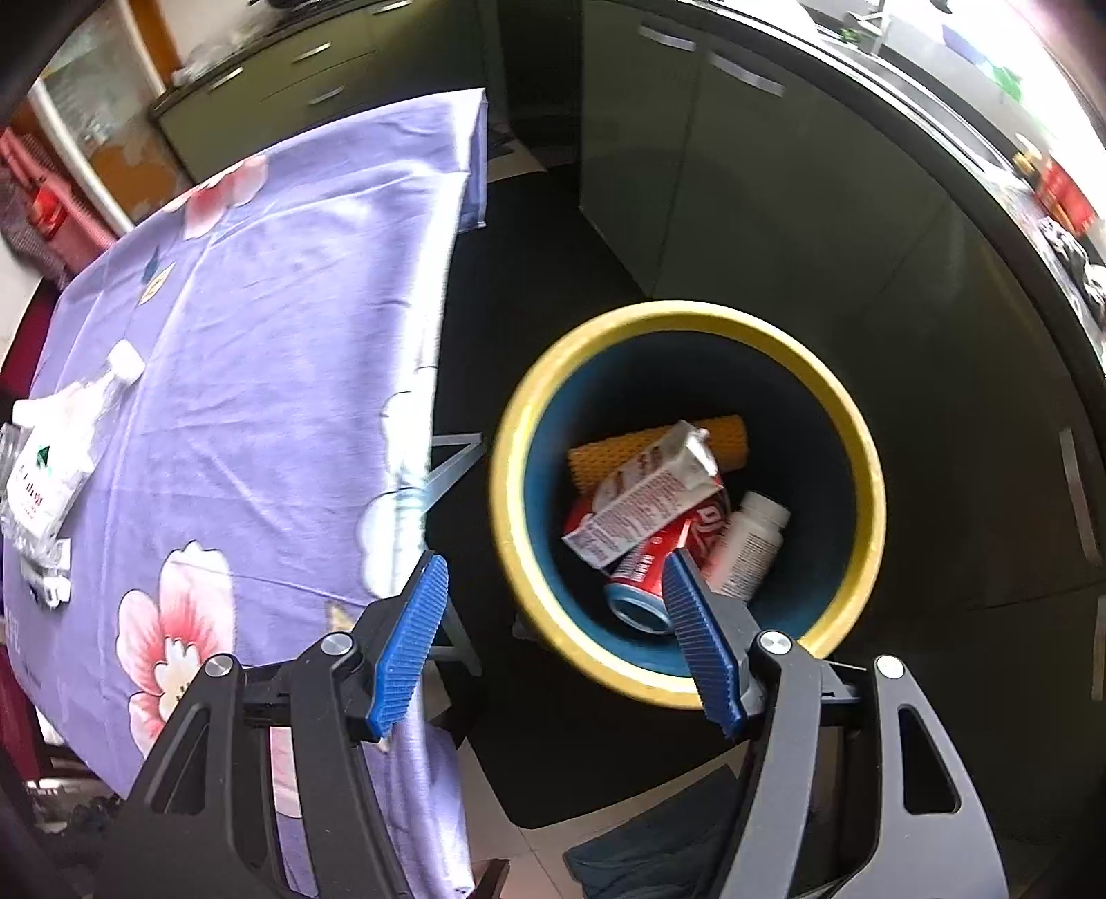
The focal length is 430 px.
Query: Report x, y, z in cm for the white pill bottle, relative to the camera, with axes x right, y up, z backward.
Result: [14.7, -6.3, -28.0]
